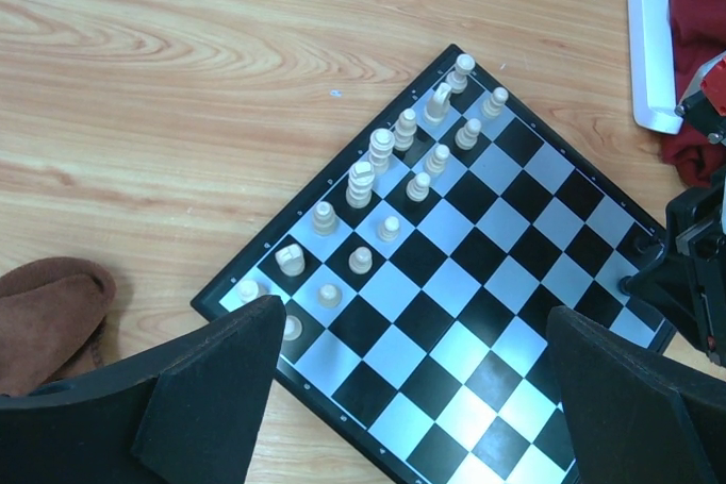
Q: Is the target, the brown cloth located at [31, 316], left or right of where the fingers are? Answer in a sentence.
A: Measured against the claw, the brown cloth located at [31, 316] lies left.
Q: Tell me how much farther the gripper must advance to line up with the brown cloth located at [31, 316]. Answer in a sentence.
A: The gripper's remaining advance to be level with the brown cloth located at [31, 316] is 5.4 centimetres.
